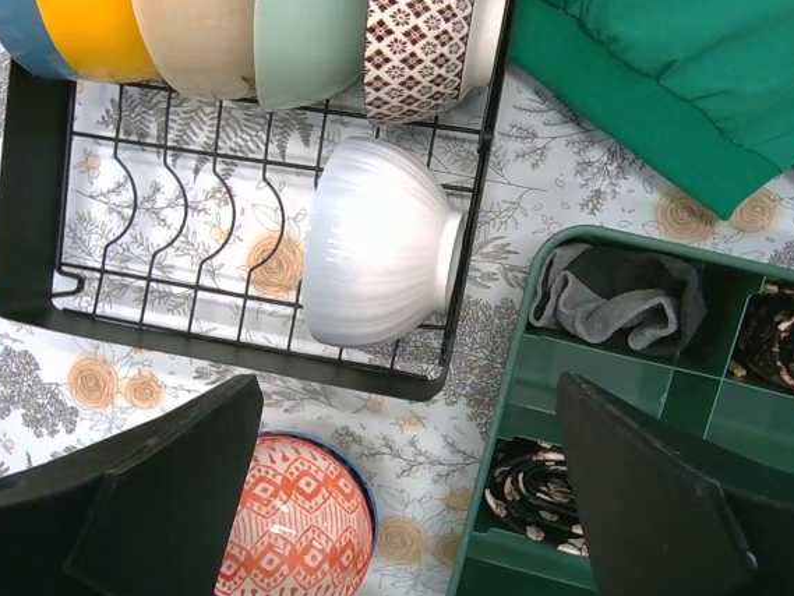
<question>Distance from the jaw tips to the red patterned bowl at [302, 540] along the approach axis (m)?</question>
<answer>0.023 m.</answer>
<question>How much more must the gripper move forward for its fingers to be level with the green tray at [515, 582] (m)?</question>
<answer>0.020 m.</answer>
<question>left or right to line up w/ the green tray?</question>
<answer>Right.</answer>
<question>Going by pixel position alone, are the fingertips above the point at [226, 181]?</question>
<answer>No.</answer>
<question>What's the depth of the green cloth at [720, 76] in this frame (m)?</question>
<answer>0.297 m.</answer>
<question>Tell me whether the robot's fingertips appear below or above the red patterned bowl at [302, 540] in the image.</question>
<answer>Above.</answer>
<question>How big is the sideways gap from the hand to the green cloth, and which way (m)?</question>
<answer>0.169 m right.</answer>
